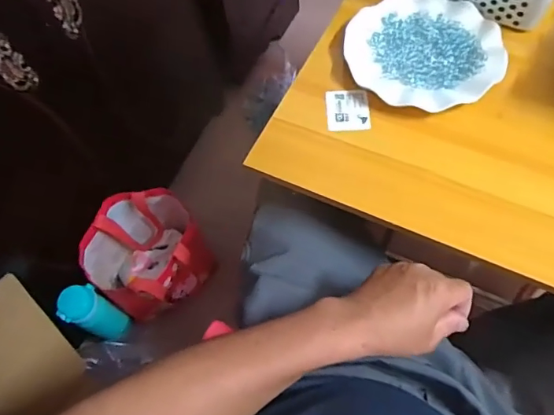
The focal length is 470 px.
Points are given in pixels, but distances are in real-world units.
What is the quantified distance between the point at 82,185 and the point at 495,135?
0.677 metres

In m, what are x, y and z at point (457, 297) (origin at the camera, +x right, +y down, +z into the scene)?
(0.164, 0.082, 0.428)

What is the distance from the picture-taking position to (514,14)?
0.577m

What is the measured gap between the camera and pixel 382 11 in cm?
60.6

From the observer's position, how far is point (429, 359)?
1.606 feet

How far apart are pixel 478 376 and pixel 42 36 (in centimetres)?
66.5

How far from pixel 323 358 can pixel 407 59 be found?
37.7 cm

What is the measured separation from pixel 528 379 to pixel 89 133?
2.415ft

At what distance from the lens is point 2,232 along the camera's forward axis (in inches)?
26.93

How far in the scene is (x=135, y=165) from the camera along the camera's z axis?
3.218ft

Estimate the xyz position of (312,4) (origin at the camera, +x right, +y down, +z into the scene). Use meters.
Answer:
(0.098, -0.568, 1.315)

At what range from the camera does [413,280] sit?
42.2 centimetres

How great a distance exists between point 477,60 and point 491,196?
16.4 cm

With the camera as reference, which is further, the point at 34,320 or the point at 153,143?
the point at 153,143

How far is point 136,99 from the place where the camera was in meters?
0.905

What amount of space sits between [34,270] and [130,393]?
543mm

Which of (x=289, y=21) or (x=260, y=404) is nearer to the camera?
(x=260, y=404)

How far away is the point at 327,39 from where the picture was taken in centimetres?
62.1

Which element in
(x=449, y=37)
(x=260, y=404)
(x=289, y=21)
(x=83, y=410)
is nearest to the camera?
(x=83, y=410)

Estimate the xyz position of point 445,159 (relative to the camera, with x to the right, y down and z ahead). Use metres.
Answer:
(0.197, -0.057, 0.553)

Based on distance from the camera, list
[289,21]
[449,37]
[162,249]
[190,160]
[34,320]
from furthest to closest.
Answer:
[289,21]
[190,160]
[162,249]
[34,320]
[449,37]

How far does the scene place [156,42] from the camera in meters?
0.912

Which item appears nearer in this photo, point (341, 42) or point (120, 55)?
point (341, 42)
